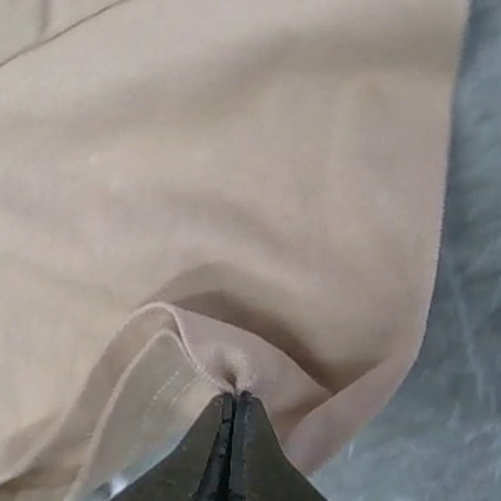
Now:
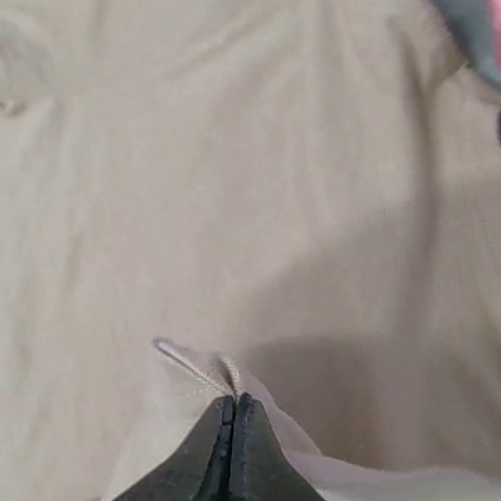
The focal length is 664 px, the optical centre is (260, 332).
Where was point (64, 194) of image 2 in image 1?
out of view
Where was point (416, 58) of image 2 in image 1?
out of view
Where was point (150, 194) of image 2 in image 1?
out of view
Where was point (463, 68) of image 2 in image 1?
out of view
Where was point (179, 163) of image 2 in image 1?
out of view
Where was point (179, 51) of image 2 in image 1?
out of view
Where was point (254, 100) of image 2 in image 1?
out of view
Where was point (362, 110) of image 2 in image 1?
out of view
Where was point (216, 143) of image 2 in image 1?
out of view
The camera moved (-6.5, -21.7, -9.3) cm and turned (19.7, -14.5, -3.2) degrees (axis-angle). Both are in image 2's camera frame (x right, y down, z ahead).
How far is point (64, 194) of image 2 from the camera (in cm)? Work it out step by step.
In image 1: out of view, so can't triangulate
Depth ≈ 37.4 cm
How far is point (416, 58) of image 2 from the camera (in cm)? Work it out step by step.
In image 1: out of view, so can't triangulate
Depth ≈ 30.8 cm
